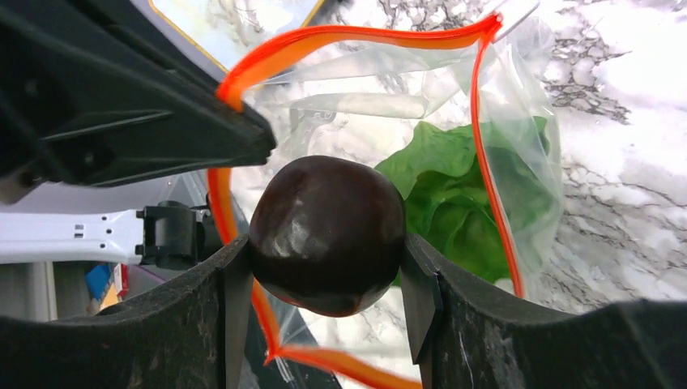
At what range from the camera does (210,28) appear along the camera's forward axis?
1.697 feet

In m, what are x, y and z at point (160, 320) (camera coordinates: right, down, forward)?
(-0.036, 0.024, 0.068)

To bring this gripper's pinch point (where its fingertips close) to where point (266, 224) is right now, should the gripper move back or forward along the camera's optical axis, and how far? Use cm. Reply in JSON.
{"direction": "back", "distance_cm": 2.7}

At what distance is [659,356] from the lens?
3.3 centimetres

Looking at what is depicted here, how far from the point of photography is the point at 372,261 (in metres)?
0.119

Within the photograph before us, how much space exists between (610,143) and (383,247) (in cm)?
25.1

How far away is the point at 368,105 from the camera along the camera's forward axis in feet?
1.419

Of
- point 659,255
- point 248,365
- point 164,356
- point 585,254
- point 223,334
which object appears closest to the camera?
point 164,356

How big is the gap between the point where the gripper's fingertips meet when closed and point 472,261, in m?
0.080

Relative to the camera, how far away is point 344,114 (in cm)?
45.7

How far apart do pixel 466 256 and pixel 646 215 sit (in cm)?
17.3

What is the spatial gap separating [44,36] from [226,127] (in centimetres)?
5.6

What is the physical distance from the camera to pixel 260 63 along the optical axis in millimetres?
122

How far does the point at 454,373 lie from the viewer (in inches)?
3.17

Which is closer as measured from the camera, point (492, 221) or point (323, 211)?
point (323, 211)

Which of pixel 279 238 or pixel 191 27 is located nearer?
pixel 279 238

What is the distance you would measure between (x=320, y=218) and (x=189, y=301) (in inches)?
1.91

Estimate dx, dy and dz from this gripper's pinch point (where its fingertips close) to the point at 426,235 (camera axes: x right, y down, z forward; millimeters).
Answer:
(47, 1, 28)

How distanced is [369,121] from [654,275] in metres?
0.303

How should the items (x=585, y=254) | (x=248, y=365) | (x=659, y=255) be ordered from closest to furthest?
(x=659, y=255), (x=585, y=254), (x=248, y=365)

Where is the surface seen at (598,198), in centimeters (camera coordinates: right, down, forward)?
(19.7, 0.2, 27.1)

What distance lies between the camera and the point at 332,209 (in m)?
0.118

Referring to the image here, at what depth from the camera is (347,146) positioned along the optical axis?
448mm

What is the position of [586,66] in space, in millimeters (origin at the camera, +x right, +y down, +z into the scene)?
(200, -108, 289)

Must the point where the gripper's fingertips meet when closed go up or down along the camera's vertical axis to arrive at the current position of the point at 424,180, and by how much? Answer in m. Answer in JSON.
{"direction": "up", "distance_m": 0.027}

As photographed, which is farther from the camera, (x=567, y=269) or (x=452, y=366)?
(x=567, y=269)

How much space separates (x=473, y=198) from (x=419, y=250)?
74 millimetres
